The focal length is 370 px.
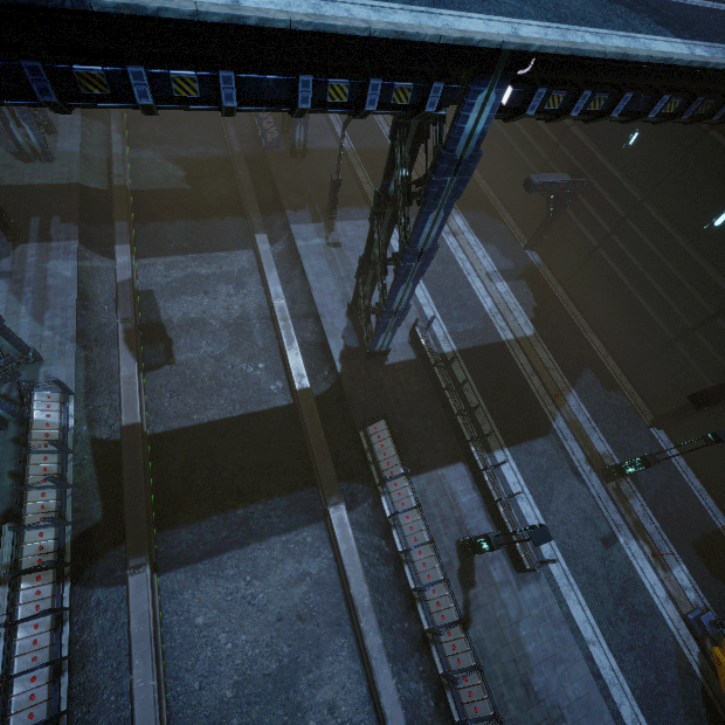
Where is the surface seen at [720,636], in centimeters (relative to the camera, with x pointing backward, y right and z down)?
(-1389, 1330, 1017)

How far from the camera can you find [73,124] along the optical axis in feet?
70.6

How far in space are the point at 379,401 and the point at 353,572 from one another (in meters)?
6.53

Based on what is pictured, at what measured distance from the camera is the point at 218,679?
1152 centimetres

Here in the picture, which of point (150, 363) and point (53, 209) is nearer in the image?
point (150, 363)

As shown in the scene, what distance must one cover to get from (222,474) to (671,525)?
18.7m

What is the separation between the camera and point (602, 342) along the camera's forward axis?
67.4 ft

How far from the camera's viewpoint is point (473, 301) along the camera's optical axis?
2029 cm

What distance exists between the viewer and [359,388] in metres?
16.3

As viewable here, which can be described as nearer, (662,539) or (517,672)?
(517,672)

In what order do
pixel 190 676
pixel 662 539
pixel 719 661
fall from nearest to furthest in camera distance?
pixel 190 676, pixel 719 661, pixel 662 539

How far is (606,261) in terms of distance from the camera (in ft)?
63.4

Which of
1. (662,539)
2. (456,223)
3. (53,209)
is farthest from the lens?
(456,223)

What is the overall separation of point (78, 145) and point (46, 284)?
33.1 feet

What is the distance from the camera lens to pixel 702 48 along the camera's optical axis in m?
8.78

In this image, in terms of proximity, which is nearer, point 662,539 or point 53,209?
point 662,539

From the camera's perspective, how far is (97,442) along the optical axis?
1392 cm

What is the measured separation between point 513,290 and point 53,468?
22203 millimetres

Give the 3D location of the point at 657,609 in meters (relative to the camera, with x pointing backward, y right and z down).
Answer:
(-13.95, 11.01, 9.21)

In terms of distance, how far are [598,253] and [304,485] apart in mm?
18732

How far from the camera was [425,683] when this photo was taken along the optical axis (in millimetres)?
12031

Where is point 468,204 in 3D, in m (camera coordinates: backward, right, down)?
(-24.75, 7.00, -10.47)

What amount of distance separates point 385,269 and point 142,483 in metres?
11.6
